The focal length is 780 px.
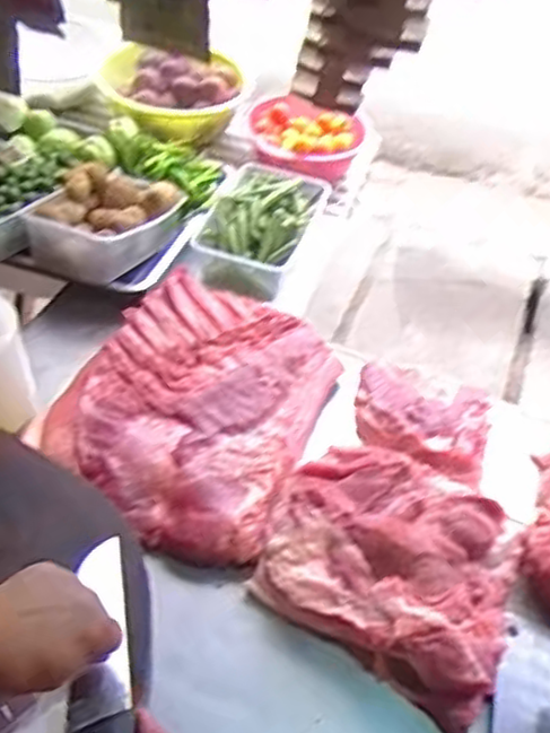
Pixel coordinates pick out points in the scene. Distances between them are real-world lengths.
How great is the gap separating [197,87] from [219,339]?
0.575 metres

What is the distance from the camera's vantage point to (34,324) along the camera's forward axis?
1.103m

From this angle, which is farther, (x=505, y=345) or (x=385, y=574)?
(x=505, y=345)

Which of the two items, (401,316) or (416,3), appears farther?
(401,316)

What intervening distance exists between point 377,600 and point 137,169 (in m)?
0.811

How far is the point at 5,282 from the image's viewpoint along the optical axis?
1346 mm

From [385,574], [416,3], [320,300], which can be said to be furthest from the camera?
[320,300]

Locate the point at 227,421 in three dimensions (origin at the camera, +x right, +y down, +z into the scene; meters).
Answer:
(-0.058, 0.068, 0.968)

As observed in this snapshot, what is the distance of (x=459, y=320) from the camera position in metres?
2.240

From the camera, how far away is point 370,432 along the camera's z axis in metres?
0.988

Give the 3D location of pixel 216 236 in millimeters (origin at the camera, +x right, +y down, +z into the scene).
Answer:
(-90, -199, 1195)

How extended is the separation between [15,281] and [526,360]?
1.384 m

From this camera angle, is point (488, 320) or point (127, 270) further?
point (488, 320)

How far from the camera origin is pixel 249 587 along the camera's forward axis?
2.850 feet

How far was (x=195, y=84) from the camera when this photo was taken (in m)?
1.390

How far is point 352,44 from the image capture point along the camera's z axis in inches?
23.21

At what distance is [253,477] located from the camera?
0.936 m

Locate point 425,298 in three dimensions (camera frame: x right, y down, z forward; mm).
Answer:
(439, -198, 2281)

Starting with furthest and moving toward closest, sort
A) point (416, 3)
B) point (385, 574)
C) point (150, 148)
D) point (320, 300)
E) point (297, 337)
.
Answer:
1. point (320, 300)
2. point (150, 148)
3. point (297, 337)
4. point (385, 574)
5. point (416, 3)

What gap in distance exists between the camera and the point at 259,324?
1.075m

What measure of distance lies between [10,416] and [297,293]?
0.521 metres

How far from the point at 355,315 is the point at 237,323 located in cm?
118.3

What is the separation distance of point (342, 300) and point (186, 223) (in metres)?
1.043
